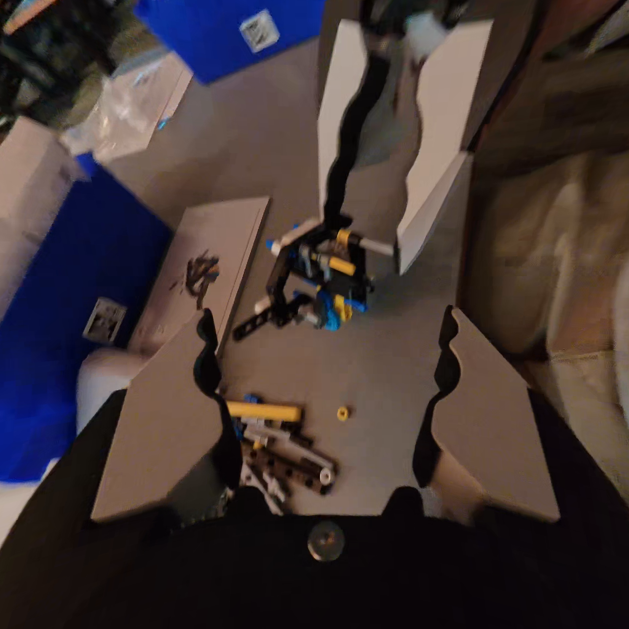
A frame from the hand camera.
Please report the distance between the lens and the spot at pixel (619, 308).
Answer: 6.2 inches
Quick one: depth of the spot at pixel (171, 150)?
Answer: 18.5 inches
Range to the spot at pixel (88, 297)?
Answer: 12.2 inches
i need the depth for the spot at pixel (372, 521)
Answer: 2.0 inches
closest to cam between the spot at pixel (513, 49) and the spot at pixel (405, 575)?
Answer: the spot at pixel (405, 575)
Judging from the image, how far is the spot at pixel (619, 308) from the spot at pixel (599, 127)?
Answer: 46.1 inches
